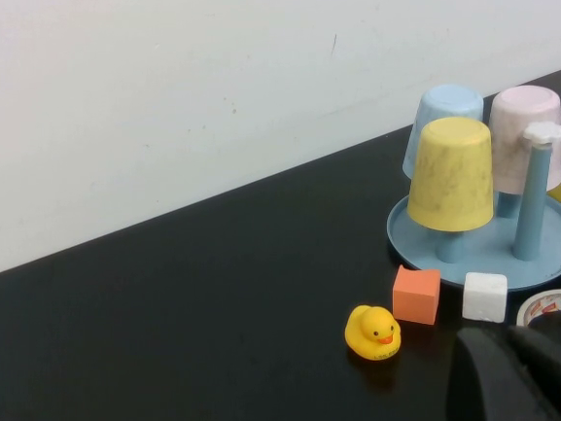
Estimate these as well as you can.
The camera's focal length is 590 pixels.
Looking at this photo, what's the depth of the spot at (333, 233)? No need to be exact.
69 centimeters
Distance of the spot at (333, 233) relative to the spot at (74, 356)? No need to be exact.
31 centimeters
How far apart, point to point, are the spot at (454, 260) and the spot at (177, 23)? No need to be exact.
39 centimeters
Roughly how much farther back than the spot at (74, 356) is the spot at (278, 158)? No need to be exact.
26 centimeters
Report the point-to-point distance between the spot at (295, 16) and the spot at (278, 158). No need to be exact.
19 centimeters
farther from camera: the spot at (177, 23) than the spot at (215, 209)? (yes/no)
no
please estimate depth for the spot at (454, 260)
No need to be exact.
63 centimeters
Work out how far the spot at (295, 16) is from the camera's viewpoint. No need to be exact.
72 centimeters
